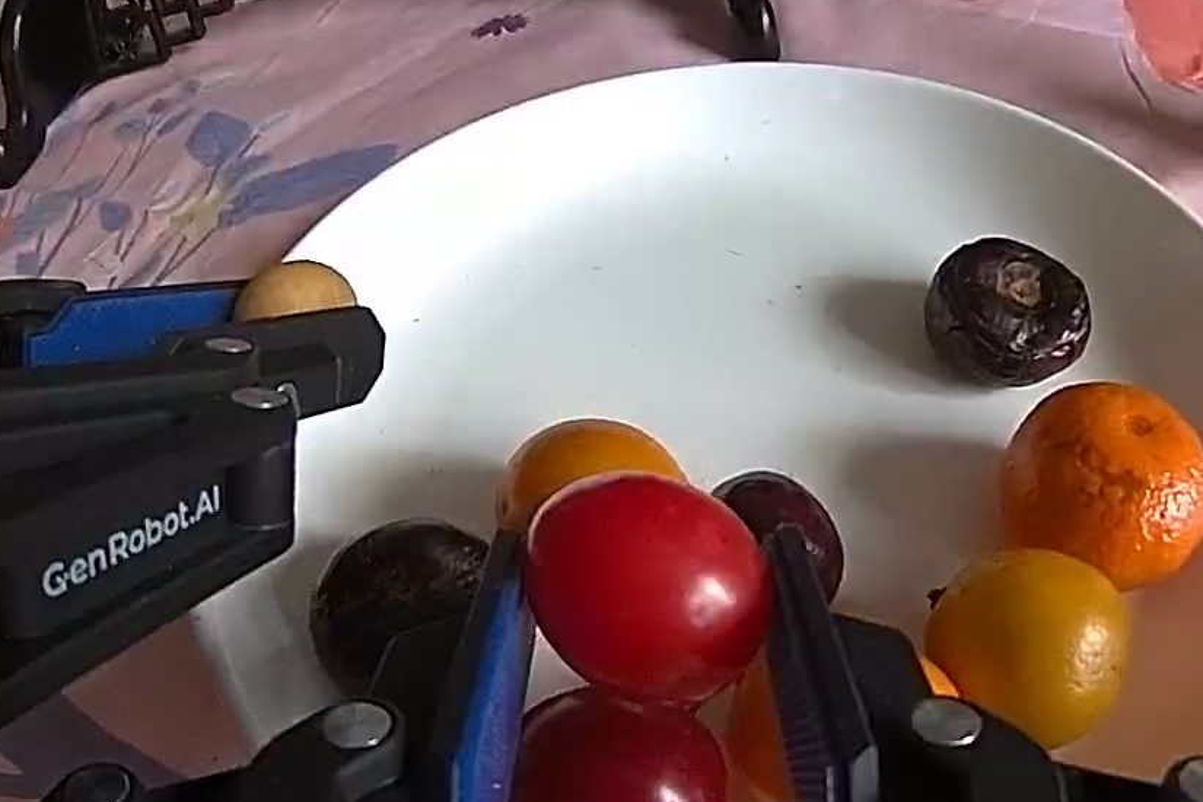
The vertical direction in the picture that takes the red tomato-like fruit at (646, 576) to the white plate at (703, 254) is up.
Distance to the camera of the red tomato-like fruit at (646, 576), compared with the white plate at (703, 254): closer.
